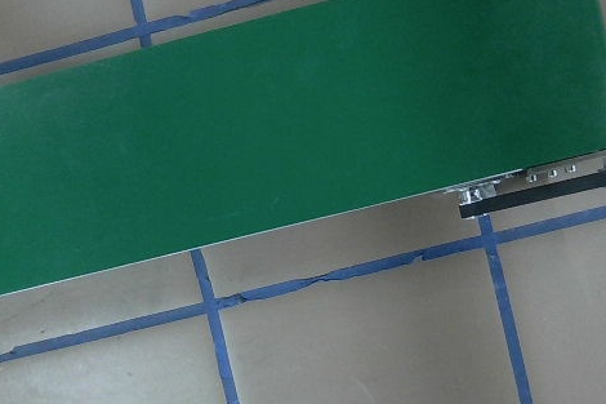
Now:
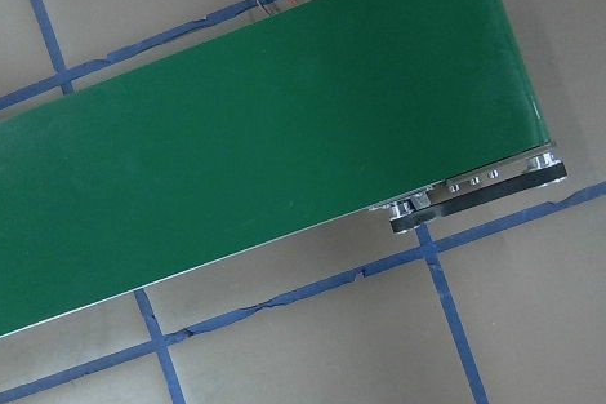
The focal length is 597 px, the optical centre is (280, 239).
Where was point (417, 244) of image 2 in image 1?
[478, 233]
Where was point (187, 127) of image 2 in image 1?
[275, 89]
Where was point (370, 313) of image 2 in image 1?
[425, 296]
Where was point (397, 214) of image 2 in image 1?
[468, 200]
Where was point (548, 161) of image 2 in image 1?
out of view
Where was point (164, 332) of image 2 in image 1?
[217, 295]
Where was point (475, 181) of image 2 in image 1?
[552, 174]
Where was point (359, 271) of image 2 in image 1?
[418, 254]
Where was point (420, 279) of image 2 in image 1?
[478, 268]
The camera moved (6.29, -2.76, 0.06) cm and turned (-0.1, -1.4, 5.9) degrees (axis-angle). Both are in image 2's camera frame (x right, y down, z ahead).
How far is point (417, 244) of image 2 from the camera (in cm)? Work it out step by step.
In image 1: (478, 233)
Lens distortion: small
Corrected for the turn = (478, 233) rotated by (0.1, 1.4, -5.9) degrees = (493, 211)
Parallax in x = 493 - 417 = 76 px
Pixels from centre = 493 - 280 = 213 px
Depth = (focal length × move right - pixels from centre × move ahead) / parallax = (597 × 6.29 - 213 × 0.06) / 76 = (3755.13 - 12.78) / 76 = 3742.35 / 76 = 49.2 cm
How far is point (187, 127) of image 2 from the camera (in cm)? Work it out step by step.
In image 1: (275, 89)
Lens distortion: small
Corrected for the turn = (275, 89) rotated by (0.1, 1.4, -5.9) degrees = (274, 88)
Parallax in x = 274 - 187 = 87 px
Pixels from centre = 274 - 280 = -6 px
Depth = (focal length × move right - pixels from centre × move ahead) / parallax = (597 × 6.29 - (-6) × 0.06) / 87 = (3755.13 - (-0.36)) / 87 = 3755.49 / 87 = 43.2 cm
